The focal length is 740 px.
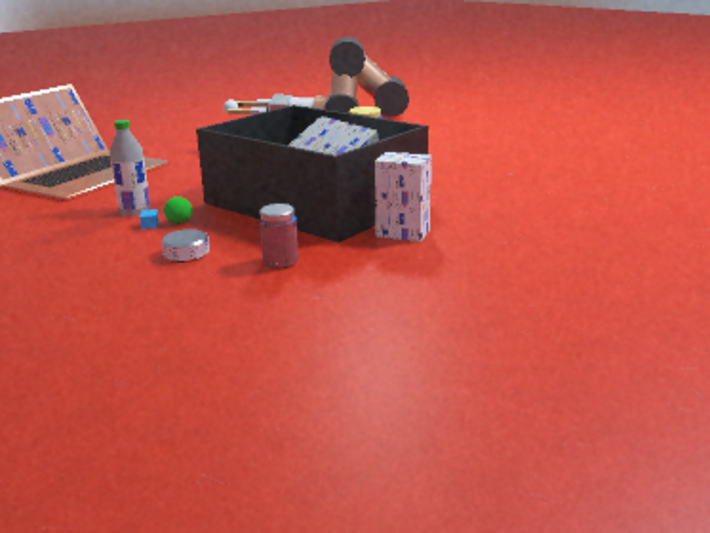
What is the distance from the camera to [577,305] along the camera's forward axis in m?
1.156

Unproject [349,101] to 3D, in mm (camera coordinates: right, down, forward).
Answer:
(-15, -428, 1906)

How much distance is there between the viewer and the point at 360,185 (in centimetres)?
143.4

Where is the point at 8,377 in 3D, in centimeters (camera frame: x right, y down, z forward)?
(-46.8, 14.9, 101.4)

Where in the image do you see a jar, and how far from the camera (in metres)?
[278,236], 1.288 metres

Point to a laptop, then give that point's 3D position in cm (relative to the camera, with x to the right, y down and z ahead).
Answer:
(42, 143), at (-80.4, -31.8, 191.6)

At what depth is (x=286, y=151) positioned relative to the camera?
1.436 m

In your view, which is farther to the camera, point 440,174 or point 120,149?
point 440,174

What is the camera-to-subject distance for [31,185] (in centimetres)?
178.5

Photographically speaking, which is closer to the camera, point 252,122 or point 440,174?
point 252,122

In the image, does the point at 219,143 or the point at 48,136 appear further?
the point at 48,136

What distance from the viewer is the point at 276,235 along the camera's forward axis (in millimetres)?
1287

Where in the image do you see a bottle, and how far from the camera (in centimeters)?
(128, 172), 155.9 centimeters

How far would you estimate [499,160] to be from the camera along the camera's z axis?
75.33 inches

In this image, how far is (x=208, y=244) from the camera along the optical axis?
1.387 meters

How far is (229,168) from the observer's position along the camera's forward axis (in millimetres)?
1565

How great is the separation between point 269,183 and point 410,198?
301 mm

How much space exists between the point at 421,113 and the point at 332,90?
0.595 meters

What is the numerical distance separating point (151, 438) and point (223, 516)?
0.557 feet

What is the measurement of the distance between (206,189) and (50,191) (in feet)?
1.296

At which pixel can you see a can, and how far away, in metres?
(185,246), 1.345 metres
